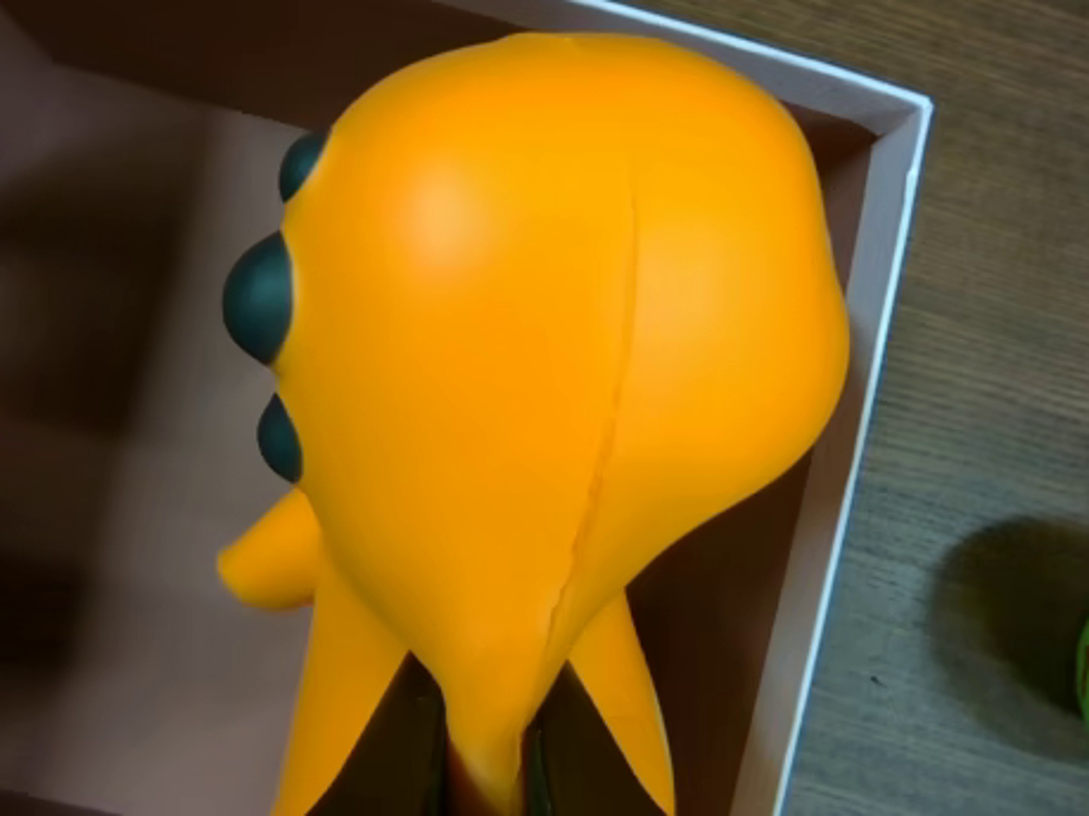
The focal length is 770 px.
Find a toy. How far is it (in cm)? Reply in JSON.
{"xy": [537, 304], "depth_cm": 7.1}
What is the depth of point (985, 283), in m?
0.224
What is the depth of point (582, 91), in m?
0.078
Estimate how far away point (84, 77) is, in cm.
20.1
